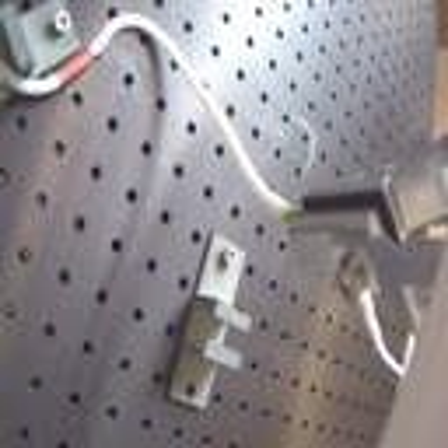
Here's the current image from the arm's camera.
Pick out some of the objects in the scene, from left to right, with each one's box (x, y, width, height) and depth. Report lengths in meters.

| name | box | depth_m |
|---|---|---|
| metal bracket | [0, 0, 80, 102] | 0.180 |
| grey metal block | [21, 0, 59, 77] | 0.183 |
| metal bracket | [168, 234, 84, 176] | 0.219 |

